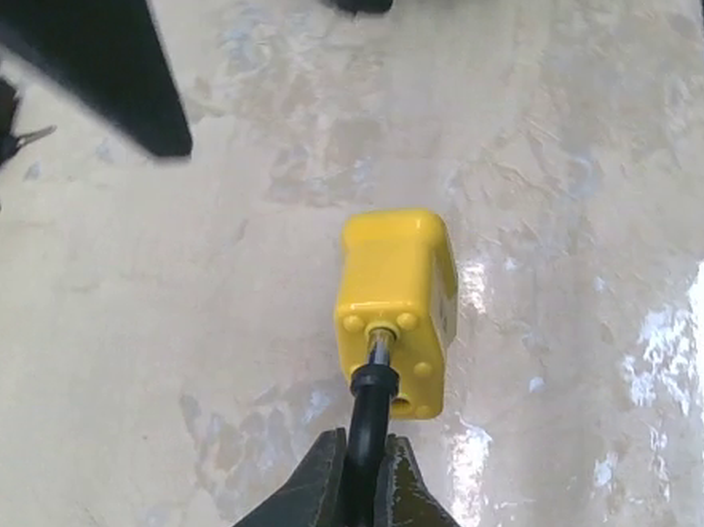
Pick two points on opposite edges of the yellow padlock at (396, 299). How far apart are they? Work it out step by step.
Physical size ~ 5.3 cm
Opposite edges: (396, 211), (396, 417)
Size in the image = 417 - 211 = 206 px
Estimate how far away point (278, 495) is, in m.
0.10
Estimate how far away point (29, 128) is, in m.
0.54
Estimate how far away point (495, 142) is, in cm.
41.1
